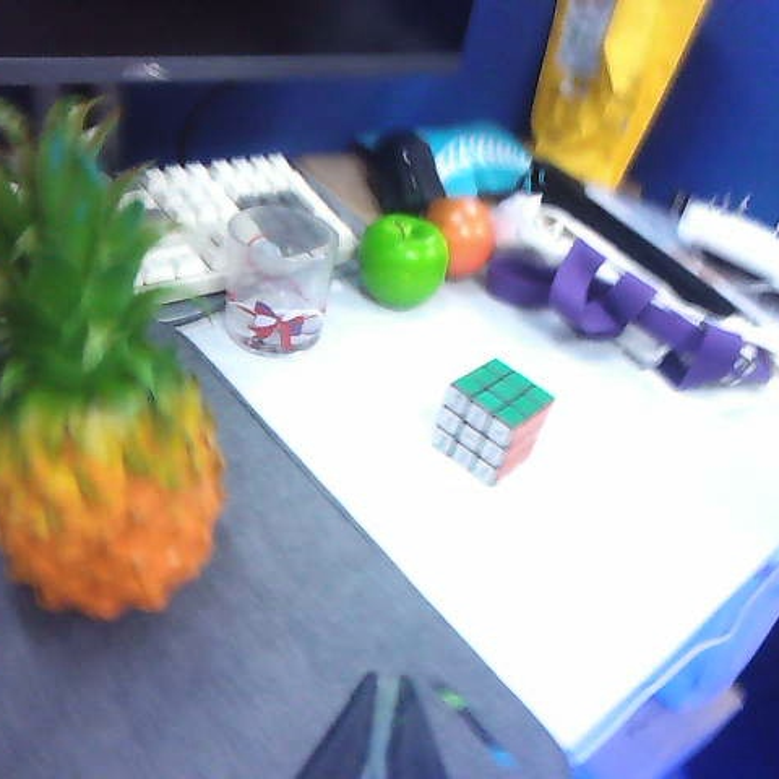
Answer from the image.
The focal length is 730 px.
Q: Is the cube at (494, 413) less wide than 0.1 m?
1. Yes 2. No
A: 1.
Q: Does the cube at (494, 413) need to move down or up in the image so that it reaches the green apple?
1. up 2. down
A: 1.
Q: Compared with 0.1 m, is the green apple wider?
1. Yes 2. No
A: 2.
